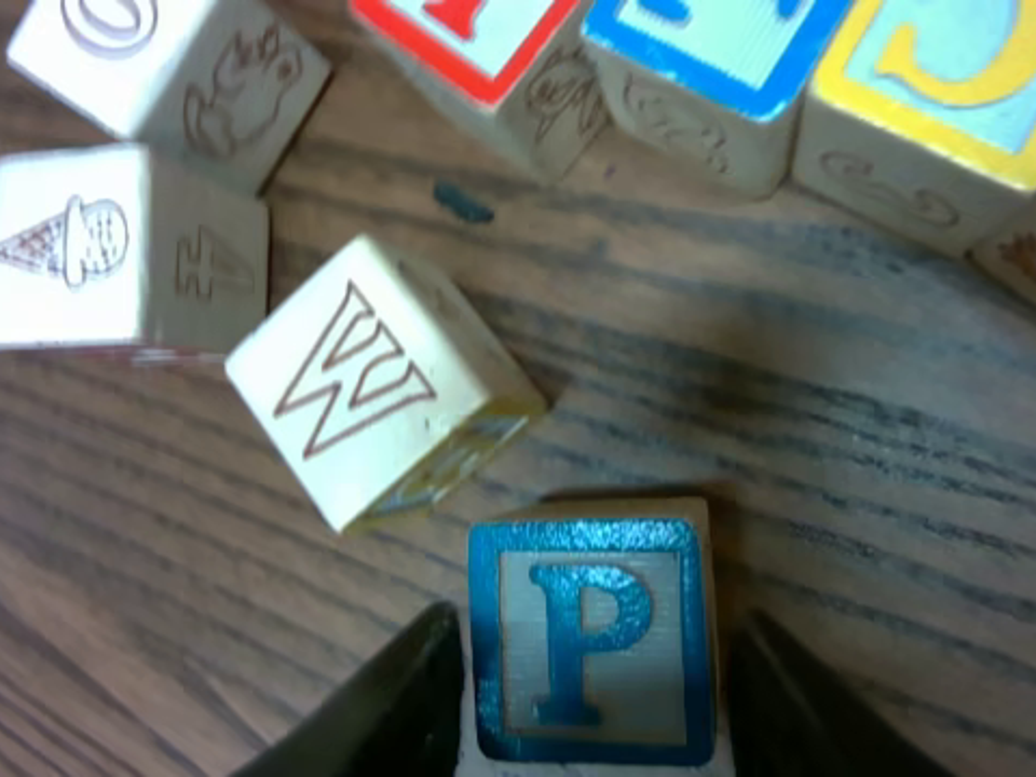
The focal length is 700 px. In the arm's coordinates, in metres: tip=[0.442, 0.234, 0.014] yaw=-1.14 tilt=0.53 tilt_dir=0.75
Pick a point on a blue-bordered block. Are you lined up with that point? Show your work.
Blue-bordered block: pixel (590, 583)
Where the gripper would land: (590, 642)
Offset right in the picture ≈ 0.001 m
Offset up in the picture ≈ 0.009 m
Picture right, in the arm's axes = (cos(yaw), sin(yaw)) = (cos(-1.14), sin(-1.14)) = (0.418, -0.909)
Picture up, in the arm's axes = (-sin(yaw), cos(yaw)) = (0.909, 0.418)
Move = offset right × picture right + offset up × picture up = 0.001 × (0.418, -0.909) + 0.009 × (0.909, 0.418) = (0.009, 0.003) m
New position = tip + move = (0.442, 0.234) + (0.009, 0.003) = (0.451, 0.237) m
Distance to move = √(0.009² + 0.003²) = 0.009 m
Lined up (within 0.02 m)? 0.009 < 0.02, so yes
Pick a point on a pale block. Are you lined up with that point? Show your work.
Pale block: pixel (385, 387)
Where the gripper would land: (590, 642)
Offset right in the picture ≈ -0.027 m
Offset up in the picture ≈ 0.034 m
Picture right, in the arm's axes = (cos(yaw), sin(yaw)) = (cos(-1.14), sin(-1.14)) = (0.418, -0.909)
Picture up, in the arm's axes = (-sin(yaw), cos(yaw)) = (0.909, 0.418)
Move = offset right × picture right + offset up × picture up = -0.027 × (0.418, -0.909) + 0.034 × (0.909, 0.418) = (0.020, 0.039) m
New position = tip + move = (0.442, 0.234) + (0.020, 0.039) = (0.462, 0.273) m
Distance to move = √(0.020² + 0.039²) = 0.044 m
Lined up (within 0.02 m)? 0.044 ≥ 0.02, so no
